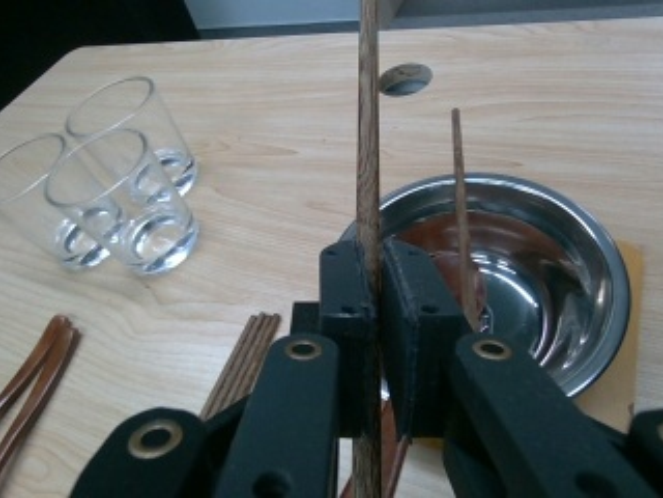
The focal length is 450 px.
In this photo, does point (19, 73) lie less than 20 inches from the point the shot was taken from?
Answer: No.
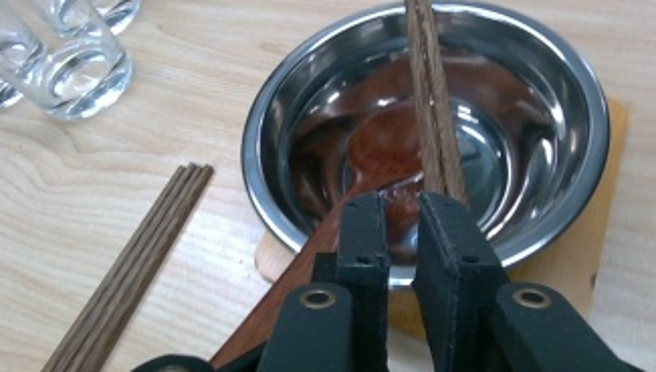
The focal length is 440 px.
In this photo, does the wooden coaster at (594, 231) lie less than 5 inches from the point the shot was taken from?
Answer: No.
